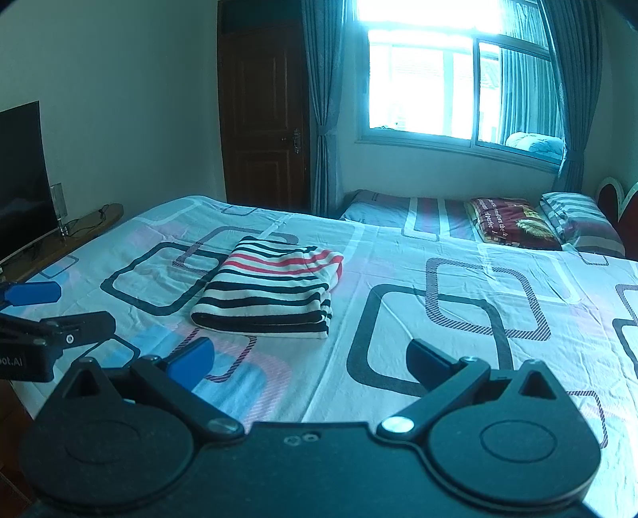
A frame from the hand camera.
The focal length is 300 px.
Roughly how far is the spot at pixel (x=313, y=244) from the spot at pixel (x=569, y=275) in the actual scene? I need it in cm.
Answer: 69.2 cm
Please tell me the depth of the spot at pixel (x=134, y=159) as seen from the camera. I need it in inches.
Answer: 68.3 in
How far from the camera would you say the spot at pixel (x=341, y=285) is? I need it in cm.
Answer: 58.3 cm
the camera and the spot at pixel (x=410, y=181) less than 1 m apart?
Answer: nope
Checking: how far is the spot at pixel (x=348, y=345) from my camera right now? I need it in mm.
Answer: 451 mm
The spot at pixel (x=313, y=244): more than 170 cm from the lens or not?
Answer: nope
